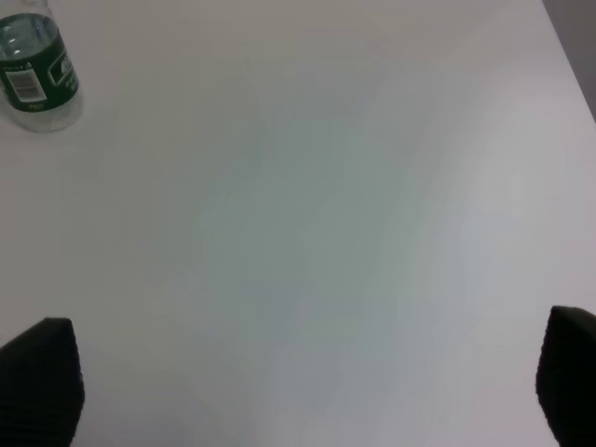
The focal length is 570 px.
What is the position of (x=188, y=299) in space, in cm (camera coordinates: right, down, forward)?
(-7.0, 4.7, 35.5)

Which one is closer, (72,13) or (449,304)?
(449,304)

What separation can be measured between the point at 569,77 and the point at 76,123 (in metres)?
0.425

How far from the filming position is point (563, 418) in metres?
0.113

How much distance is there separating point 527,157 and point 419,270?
149 millimetres

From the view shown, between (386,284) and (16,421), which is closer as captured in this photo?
(16,421)

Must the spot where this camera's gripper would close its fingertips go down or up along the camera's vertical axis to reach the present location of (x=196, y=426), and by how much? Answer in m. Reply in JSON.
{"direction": "down", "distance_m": 0.081}

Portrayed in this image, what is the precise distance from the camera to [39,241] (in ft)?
1.215

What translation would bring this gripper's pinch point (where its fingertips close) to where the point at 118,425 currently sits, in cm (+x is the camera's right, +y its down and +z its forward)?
(-10.0, 7.9, 18.9)

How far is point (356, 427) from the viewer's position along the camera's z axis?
1.043 ft

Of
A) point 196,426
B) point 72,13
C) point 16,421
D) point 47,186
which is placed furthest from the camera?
point 72,13

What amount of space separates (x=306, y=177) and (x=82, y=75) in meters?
0.203

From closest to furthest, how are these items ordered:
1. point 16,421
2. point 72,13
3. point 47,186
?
point 16,421 < point 47,186 < point 72,13

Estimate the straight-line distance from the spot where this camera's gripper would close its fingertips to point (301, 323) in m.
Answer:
0.235

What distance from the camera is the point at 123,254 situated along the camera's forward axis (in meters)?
0.370

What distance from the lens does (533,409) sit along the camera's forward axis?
334mm

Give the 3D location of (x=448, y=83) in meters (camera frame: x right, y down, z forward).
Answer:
(0.130, -0.123, 0.500)

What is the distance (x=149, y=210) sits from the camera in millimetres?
392

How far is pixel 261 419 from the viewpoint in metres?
0.317

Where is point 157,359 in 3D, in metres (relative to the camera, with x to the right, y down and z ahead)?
(-0.083, 0.079, 0.332)

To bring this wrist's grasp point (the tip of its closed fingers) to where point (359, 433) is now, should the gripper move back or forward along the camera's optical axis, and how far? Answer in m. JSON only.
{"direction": "forward", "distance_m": 0.196}

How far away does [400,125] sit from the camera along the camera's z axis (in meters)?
0.464

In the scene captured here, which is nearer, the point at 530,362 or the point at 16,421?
the point at 16,421

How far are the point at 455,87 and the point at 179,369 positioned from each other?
335 millimetres

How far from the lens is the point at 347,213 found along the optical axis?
0.406 m

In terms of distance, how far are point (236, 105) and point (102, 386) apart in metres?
0.240

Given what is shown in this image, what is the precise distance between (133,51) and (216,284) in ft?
0.787
